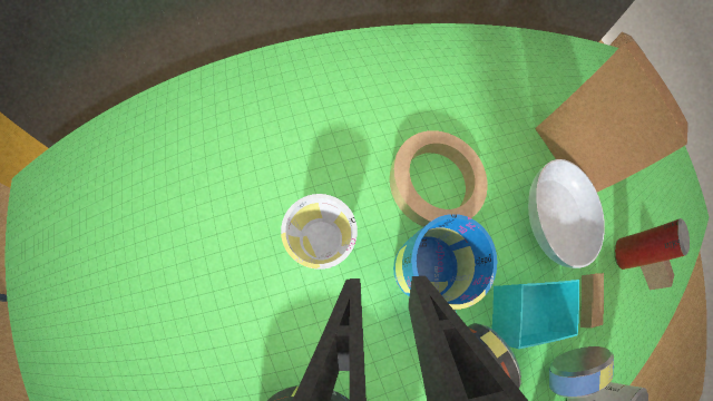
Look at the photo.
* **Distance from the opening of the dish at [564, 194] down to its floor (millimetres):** 32 mm
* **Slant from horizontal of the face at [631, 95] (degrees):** 90°
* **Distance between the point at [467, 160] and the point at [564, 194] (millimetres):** 174 mm
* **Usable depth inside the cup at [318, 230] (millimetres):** 47 mm
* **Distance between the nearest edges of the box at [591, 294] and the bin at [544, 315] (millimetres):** 68 mm
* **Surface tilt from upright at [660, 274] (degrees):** 1°
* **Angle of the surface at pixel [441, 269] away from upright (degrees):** 90°
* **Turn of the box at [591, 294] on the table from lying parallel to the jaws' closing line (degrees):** 84°
